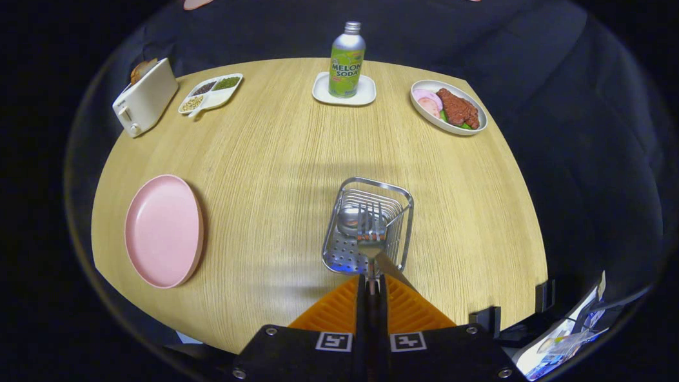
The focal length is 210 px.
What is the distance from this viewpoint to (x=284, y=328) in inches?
2.74

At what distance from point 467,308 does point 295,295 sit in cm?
24.7

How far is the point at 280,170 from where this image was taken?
32.9cm

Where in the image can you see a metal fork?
(372, 230)

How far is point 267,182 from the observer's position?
317 millimetres

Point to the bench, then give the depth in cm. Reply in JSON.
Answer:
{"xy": [265, 144], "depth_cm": 35.3}

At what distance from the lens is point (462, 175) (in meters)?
0.336

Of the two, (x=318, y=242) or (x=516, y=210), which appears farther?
(x=516, y=210)

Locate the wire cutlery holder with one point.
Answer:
[400, 235]

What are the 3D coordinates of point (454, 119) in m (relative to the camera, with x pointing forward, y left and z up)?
(0.379, -0.239, 0.180)

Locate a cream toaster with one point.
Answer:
[145, 105]

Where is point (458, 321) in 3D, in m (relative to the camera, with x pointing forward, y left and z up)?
(0.213, -0.161, -0.219)

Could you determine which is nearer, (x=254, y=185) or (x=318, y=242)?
(x=318, y=242)

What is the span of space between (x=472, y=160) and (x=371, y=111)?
0.776ft

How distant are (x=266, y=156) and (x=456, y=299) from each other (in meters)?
0.394

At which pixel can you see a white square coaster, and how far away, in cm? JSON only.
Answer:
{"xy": [323, 94], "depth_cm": 42.0}

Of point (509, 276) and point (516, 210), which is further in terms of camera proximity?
point (516, 210)

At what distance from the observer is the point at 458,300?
23.1 cm

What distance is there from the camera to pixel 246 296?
0.763 ft

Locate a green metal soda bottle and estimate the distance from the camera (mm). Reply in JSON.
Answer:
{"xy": [347, 60], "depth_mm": 318}

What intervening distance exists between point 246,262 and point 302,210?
118 millimetres

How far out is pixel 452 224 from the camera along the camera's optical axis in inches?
11.42

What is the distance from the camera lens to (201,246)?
0.245 metres
